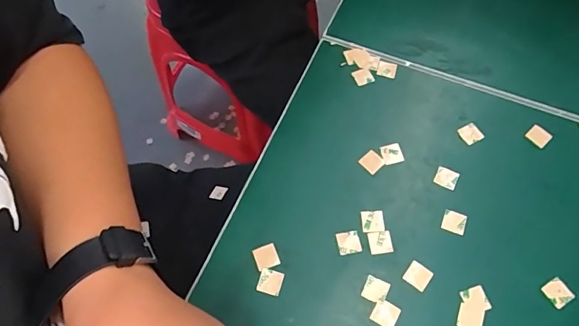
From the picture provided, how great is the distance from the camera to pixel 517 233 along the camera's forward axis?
301 mm

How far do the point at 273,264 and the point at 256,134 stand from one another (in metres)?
0.641

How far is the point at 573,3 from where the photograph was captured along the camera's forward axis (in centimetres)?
40.4

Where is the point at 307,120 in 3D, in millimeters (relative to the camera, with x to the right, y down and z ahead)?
(15, -34, 347)

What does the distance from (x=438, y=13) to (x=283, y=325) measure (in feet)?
1.158

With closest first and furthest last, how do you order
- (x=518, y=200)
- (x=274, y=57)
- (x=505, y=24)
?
1. (x=518, y=200)
2. (x=505, y=24)
3. (x=274, y=57)

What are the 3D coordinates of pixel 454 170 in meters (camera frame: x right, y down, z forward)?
(0.123, 0.006, 0.321)

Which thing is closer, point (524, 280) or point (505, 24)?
point (524, 280)

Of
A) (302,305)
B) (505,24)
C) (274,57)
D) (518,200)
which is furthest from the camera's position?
(274,57)

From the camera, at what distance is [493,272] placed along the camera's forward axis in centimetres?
28.7

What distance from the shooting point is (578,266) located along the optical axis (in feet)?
0.947

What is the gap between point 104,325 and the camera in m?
0.206

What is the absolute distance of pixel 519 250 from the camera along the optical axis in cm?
29.6

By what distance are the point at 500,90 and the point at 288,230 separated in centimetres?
21.0

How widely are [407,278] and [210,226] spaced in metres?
0.206

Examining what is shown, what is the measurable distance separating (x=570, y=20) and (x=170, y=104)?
2.749ft

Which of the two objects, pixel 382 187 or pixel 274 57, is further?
pixel 274 57

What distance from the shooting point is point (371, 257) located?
0.964 feet

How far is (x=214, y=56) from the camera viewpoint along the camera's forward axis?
64.3 centimetres

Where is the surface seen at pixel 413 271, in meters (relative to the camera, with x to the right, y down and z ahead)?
(0.083, 0.072, 0.289)

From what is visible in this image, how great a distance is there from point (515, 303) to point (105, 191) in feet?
0.911

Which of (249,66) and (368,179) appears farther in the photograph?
(249,66)

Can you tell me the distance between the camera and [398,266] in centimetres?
29.0
